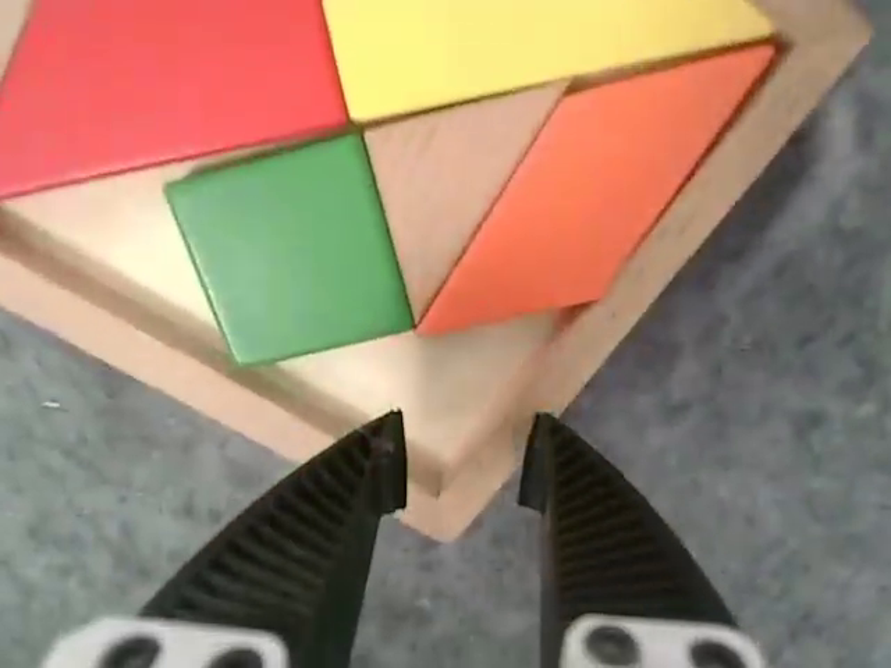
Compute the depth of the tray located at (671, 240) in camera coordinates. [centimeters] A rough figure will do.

roughly 11 centimeters

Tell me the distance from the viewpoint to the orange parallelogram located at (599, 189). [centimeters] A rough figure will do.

roughly 11 centimeters

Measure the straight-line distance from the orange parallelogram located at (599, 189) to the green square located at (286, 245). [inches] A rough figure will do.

roughly 2 inches

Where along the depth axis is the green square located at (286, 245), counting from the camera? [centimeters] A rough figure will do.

roughly 11 centimeters

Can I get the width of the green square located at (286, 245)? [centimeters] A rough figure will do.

roughly 4 centimeters

